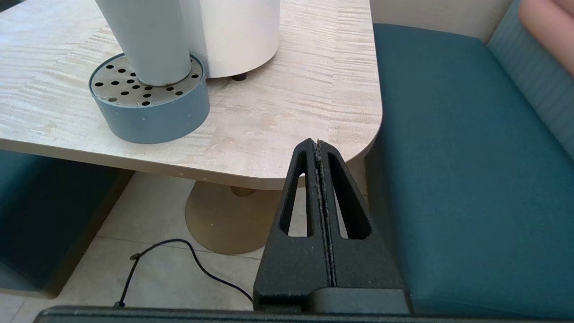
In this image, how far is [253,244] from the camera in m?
0.976

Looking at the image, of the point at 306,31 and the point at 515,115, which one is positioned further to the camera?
the point at 515,115

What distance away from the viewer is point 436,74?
0.966m

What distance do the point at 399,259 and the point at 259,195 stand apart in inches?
24.94

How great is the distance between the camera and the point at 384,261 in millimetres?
75

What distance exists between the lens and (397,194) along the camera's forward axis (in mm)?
663

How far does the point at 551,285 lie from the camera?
1.730ft

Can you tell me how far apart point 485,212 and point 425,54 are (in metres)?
0.672

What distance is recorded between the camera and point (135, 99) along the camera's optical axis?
286mm

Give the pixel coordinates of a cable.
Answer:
[191, 247]

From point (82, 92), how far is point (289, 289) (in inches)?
16.45

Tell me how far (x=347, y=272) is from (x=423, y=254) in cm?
56.1

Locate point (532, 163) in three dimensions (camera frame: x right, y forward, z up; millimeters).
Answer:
(604, 719, -3)

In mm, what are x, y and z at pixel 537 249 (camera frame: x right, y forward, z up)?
(487, 569, -173)

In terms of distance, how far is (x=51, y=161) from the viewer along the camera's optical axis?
2.374 ft

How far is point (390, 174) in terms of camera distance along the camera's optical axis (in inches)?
28.04

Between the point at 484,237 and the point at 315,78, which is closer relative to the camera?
the point at 315,78

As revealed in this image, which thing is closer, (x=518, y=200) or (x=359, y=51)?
(x=359, y=51)

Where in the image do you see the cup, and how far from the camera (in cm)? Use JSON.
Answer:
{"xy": [143, 40], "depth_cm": 26.5}
